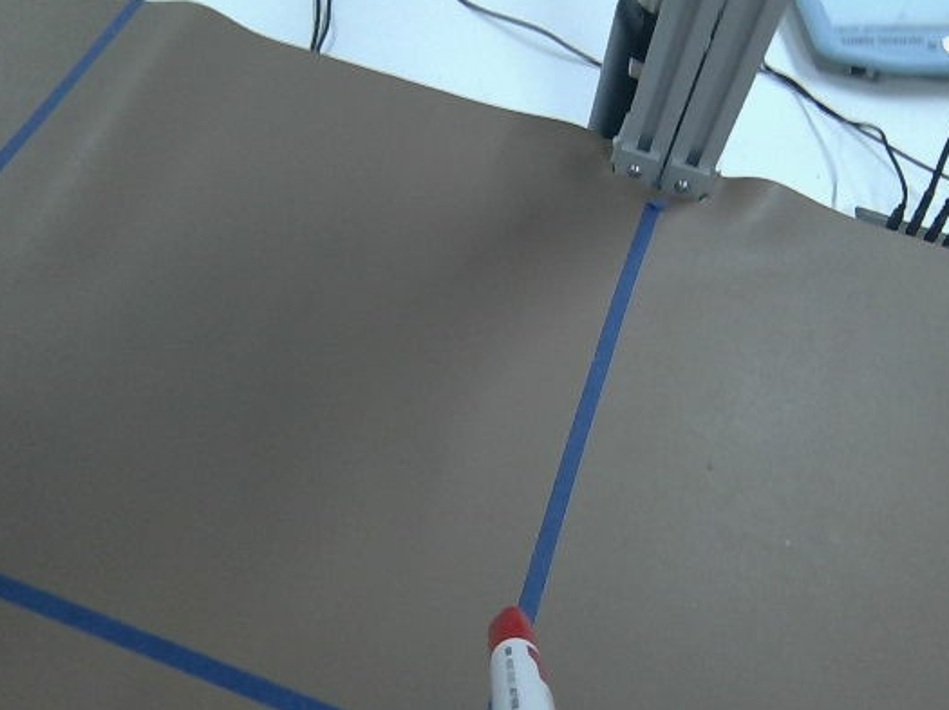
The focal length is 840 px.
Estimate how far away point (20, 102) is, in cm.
55.5
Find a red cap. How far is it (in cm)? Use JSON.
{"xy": [512, 624], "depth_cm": 21.7}
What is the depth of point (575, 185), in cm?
55.7
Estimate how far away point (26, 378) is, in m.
0.457
